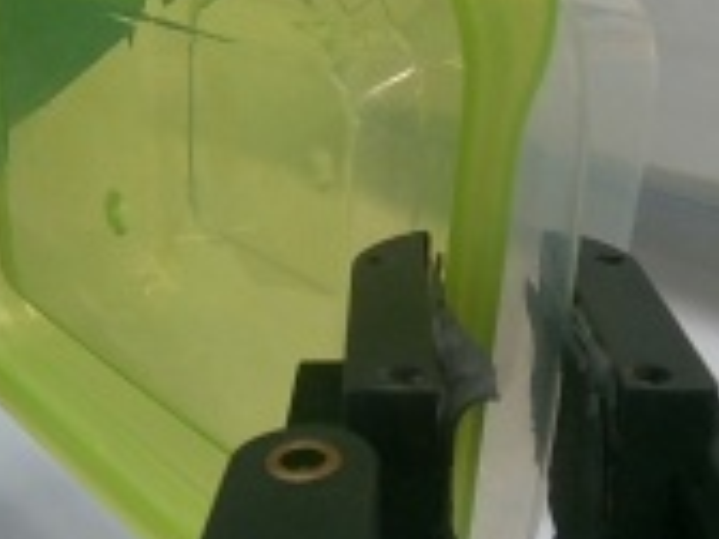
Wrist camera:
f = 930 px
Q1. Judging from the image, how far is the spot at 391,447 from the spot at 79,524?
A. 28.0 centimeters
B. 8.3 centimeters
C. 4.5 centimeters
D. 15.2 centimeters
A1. A

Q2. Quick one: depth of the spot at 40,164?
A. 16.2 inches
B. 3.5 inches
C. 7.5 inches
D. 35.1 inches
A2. C

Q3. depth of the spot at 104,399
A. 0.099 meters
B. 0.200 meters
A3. B

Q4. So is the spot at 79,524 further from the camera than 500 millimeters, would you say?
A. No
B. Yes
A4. A

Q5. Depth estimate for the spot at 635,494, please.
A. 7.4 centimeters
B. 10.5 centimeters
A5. A

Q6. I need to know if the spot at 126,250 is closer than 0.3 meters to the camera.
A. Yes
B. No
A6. A

